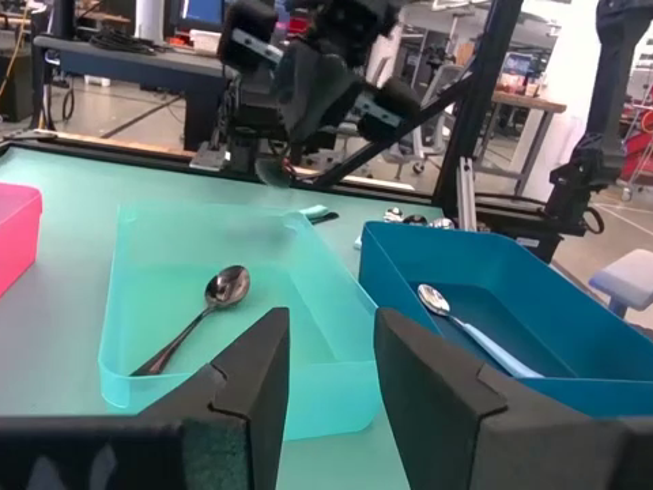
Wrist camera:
**Distance from the surface at (410, 409) to the surface at (234, 144)?**
69 centimetres

**Compare the surface at (234, 144) with the surface at (410, 409): which one is closer to the camera?**
The surface at (410, 409)

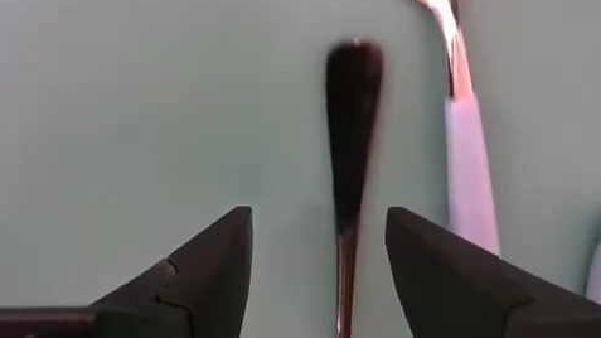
**Distance from the surface at (486, 324) to the surface at (583, 270)?**
11 centimetres

**Compare the surface at (486, 324) with the surface at (583, 270): which one is closer to the camera?**
The surface at (486, 324)

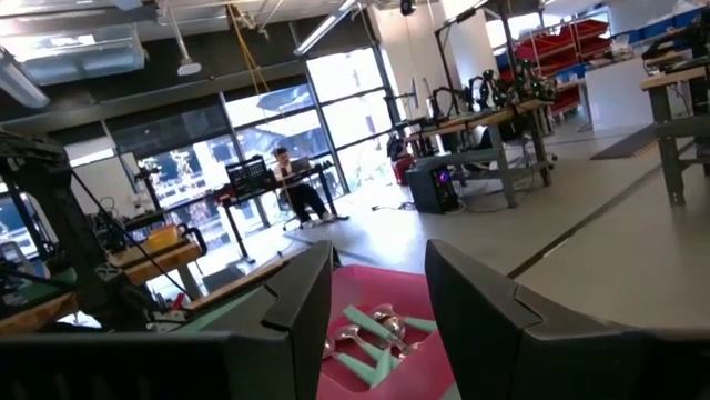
**Distance from the surface at (395, 261) to the surface at (421, 329)?**
234 centimetres

**Compare the surface at (673, 339) with the surface at (135, 201): which one is closer to the camera?**
The surface at (673, 339)

